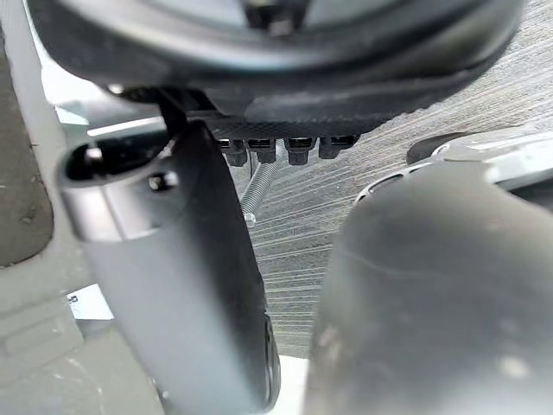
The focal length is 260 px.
camera-to-surface at (533, 308) minus camera-to-surface at (212, 255)? I need it in mm. 21
The surface at (499, 283) vs the surface at (542, 393): is the first one nearer the camera? (Y/N) N
Tell me the distance from the camera to the surface at (406, 290). I need it in mm. 97
Distance of the surface at (384, 169) from the lens? I need it in mm. 600
Tell me the distance from the camera to the surface at (536, 386). I need it in mm. 63
